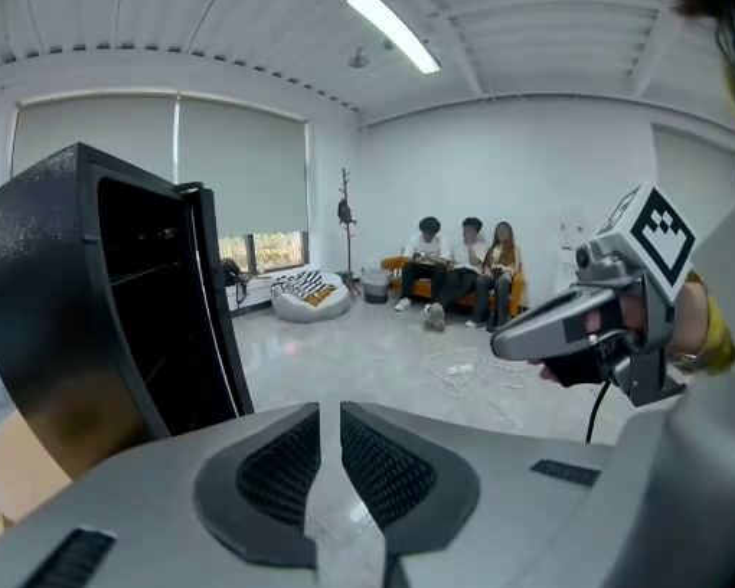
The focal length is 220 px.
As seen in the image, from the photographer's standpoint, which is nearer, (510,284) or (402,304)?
(510,284)

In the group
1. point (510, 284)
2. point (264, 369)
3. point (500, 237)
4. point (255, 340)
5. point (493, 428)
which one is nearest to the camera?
point (493, 428)

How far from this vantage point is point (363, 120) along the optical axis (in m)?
3.117

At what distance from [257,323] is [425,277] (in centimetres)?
199.6

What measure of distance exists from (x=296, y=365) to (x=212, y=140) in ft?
8.343

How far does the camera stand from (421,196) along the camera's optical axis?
2.943 m

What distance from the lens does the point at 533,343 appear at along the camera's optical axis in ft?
0.501

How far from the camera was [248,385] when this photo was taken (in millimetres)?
1195

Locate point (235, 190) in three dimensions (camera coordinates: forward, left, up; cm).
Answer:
(209.3, 149.2, 121.3)

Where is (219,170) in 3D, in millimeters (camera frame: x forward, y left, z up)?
(1893, 1602, 1400)

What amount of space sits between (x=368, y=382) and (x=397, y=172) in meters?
2.991

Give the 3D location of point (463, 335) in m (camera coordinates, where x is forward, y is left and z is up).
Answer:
(1.983, -0.907, -0.382)

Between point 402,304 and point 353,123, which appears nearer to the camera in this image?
point 402,304

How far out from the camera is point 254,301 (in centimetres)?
234.9

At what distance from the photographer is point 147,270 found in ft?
1.164

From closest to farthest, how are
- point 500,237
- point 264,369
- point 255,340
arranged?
point 264,369, point 255,340, point 500,237

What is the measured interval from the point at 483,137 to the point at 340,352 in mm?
3028

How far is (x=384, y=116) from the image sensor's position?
113.70 inches

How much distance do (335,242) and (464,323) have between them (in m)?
2.182

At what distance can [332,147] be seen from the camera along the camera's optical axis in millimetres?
2946

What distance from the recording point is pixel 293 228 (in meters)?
2.838

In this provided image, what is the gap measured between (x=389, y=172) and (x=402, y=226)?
35.10 inches

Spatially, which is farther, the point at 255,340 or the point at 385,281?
the point at 385,281
